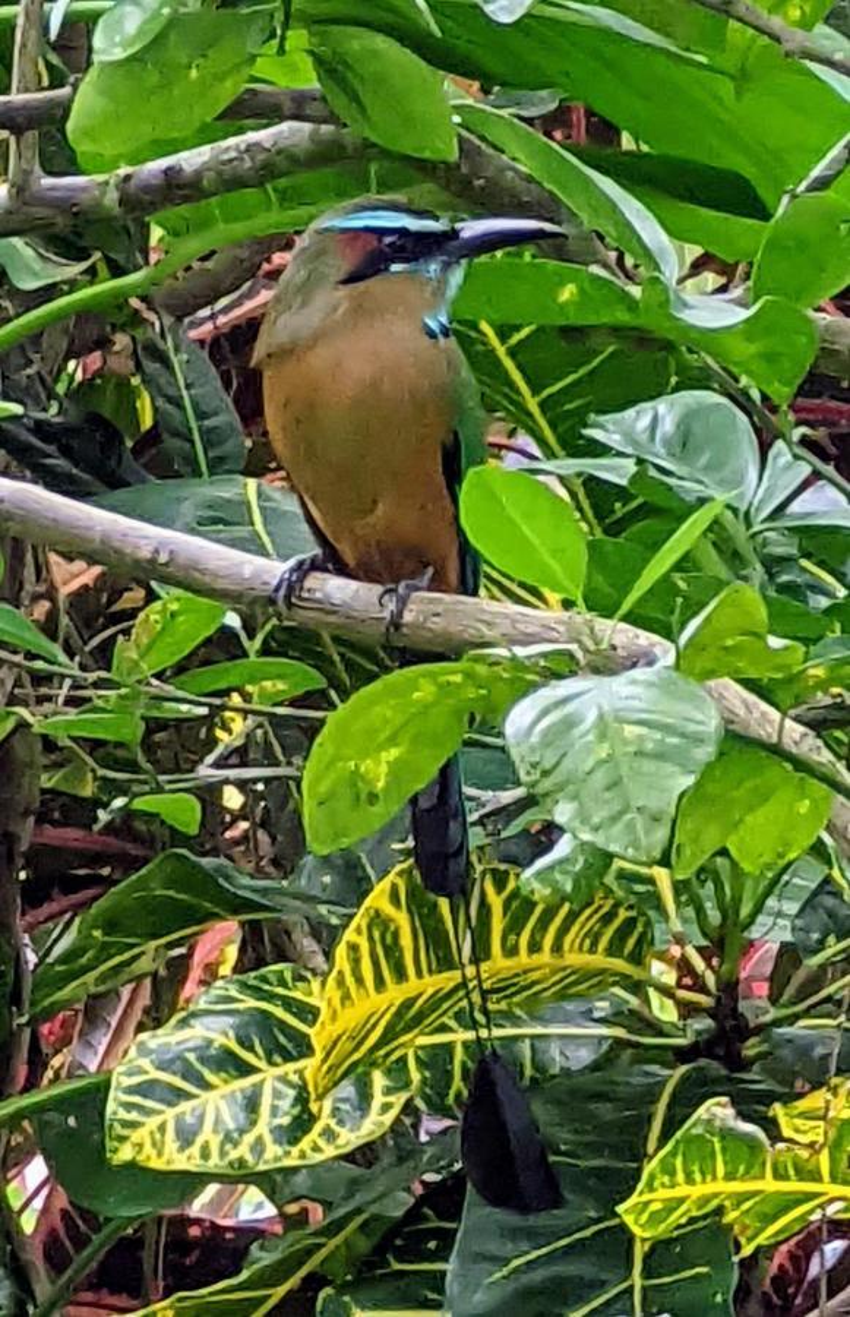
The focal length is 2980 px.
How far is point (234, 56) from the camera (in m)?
0.626
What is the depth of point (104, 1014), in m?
1.118
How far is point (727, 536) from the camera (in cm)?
74.8
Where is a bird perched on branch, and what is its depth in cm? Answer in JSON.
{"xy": [394, 498], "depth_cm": 102.1}
